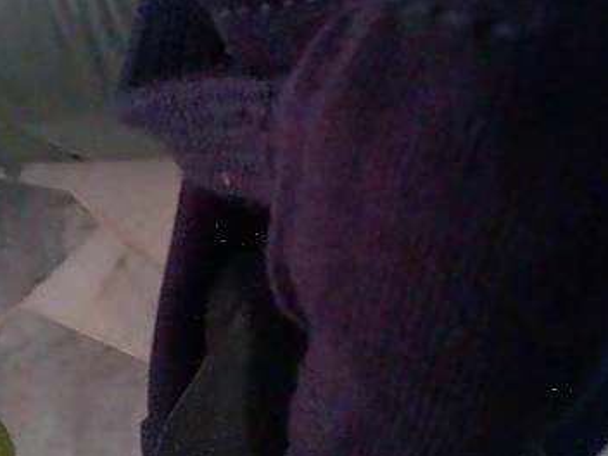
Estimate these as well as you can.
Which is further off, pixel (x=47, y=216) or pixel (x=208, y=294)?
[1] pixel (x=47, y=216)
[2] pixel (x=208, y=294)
[1] pixel (x=47, y=216)
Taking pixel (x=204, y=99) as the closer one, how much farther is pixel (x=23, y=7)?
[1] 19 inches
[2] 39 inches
[1] 19 inches
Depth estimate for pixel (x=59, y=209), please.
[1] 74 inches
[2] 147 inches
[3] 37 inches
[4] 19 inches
[3] 37 inches
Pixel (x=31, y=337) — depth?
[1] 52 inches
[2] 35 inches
[2] 35 inches
